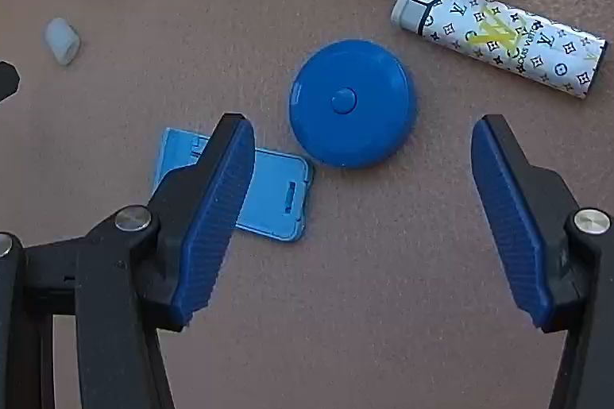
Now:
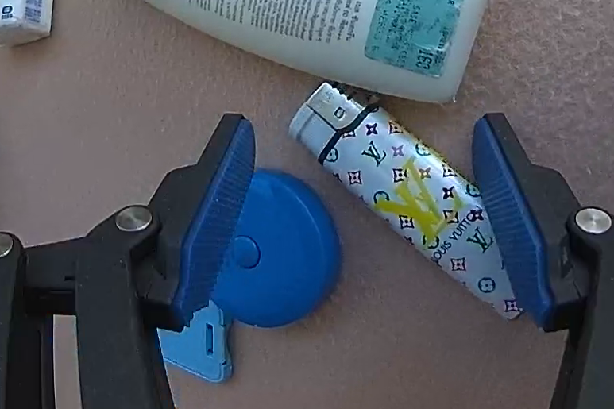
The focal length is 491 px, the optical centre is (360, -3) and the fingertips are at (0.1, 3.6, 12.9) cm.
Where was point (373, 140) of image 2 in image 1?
[455, 1]
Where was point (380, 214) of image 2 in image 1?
[470, 48]
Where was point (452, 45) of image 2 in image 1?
out of view
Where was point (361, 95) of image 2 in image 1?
out of view
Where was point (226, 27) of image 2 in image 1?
out of view
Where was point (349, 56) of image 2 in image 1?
out of view
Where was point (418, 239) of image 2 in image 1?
[504, 54]
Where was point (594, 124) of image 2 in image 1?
[599, 13]
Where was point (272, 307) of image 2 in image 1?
[358, 148]
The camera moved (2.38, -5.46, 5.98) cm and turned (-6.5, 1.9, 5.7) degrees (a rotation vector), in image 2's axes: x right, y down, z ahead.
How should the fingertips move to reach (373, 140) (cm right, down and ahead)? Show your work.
Match in image 1: (455, 1)
Lens distortion: small
Corrected for the turn = (455, 1) rotated by (6.5, -1.9, -5.7) degrees = (436, -63)
Parallax in y = -63 - 140 = -203 px
Pixels from centre = -63 - (-3) = -60 px
Depth = (focal length · move down - pixels from centre · move ahead) / parallax = (491 · (-5.46) - (-60) · 5.98) / (-203) = (-2680.86 - (-358.8)) / (-203) = -2322.06 / (-203) = 11.4 cm
Right of the camera = (x - centre x) · depth / focal length = (373 - 360) · 11.4 / 491 = 0.3 cm
Down from the camera = (y - centre y) · depth / focal length = (140 - (-3)) · 11.4 / 491 = 3.3 cm
Offset = (right, down, depth) - fingertips = (0.3, 3.3, 11.4) - (0.1, 3.6, 12.9) = (0.2, -0.3, -1.5) cm
Would the fingertips close on that exact spot? yes
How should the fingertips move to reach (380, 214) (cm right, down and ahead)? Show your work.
Match in image 1: (470, 48)
Lens distortion: noticeable, but triangulation still works here
Corrected for the turn = (470, 48) rotated by (6.5, -1.9, -5.7) degrees = (454, -18)
Parallax in y = -18 - 214 = -232 px
Pixels from centre = -18 - (-3) = -15 px
Depth = (focal length · move down - pixels from centre · move ahead) / parallax = (491 · (-5.46) - (-15) · 5.98) / (-232) = (-2680.86 - (-89.7)) / (-232) = -2591.16 / (-232) = 11.2 cm
Right of the camera ≈ 0.5 cm
Down from the camera ≈ 5.3 cm
Offset = (right, down, depth) - fingertips = (0.5, 5.3, 11.2) - (0.1, 3.6, 12.9) = (0.4, 1.7, -1.7) cm
Would the fingertips close on that exact spot? maybe
